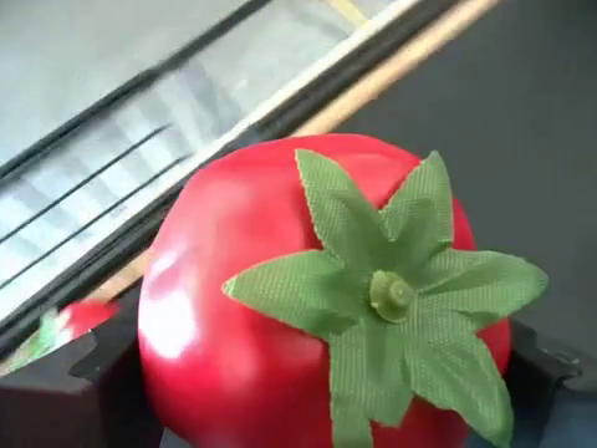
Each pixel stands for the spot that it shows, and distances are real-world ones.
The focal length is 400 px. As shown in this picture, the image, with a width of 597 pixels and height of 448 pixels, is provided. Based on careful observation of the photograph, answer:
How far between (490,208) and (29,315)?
0.347 metres

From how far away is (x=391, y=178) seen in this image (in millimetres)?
77

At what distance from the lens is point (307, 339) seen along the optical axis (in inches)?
2.46

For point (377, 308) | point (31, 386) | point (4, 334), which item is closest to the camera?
point (31, 386)

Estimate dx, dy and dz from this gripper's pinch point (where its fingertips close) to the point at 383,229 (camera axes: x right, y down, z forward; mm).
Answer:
(14, -19, -40)

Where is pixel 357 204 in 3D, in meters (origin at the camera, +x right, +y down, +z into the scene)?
(0.010, -0.003, 0.068)

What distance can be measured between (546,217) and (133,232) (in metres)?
0.295

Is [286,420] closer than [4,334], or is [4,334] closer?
[286,420]

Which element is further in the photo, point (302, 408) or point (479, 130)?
point (479, 130)

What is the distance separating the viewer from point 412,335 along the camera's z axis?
66 millimetres

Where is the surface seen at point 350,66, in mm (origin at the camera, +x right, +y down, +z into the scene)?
(42, -129, 336)

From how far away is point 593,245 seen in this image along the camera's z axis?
0.278 m

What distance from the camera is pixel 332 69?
0.341 m

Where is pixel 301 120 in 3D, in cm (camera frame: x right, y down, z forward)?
(0.2, -8.3, 32.5)

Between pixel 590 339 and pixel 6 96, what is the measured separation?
183.9 cm

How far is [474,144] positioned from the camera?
0.316 m

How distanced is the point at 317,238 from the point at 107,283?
0.275 meters

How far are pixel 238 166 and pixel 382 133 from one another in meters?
0.266

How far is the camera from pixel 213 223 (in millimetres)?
69

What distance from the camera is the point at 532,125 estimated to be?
1.042 feet

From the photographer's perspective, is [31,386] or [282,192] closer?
[31,386]

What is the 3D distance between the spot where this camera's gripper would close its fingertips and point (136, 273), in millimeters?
225

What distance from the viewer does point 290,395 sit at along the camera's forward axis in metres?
0.061

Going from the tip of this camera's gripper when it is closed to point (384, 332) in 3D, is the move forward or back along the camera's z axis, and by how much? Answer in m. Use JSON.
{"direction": "back", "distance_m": 0.044}

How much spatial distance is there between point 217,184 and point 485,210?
263mm

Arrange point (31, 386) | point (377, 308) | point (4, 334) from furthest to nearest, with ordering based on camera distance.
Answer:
point (4, 334) > point (377, 308) > point (31, 386)

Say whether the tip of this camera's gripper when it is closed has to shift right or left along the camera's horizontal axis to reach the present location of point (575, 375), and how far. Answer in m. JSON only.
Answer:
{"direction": "right", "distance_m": 0.040}
